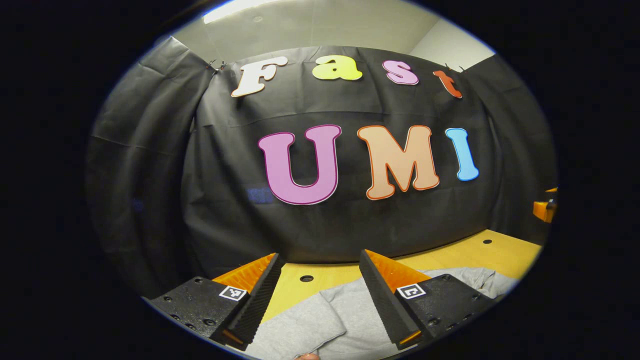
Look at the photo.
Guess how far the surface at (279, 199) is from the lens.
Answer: Approx. 582 mm.
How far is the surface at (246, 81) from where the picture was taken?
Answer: Approx. 621 mm.
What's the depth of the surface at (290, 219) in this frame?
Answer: Approx. 589 mm.
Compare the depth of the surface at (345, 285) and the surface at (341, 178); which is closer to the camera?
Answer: The surface at (345, 285).
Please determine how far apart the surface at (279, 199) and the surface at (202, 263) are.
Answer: Approx. 558 mm.
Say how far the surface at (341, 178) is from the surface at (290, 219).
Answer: Approx. 259 mm.
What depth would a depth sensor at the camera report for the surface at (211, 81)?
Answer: Approx. 596 mm.
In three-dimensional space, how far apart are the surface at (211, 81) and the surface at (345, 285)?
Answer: Approx. 1299 mm.
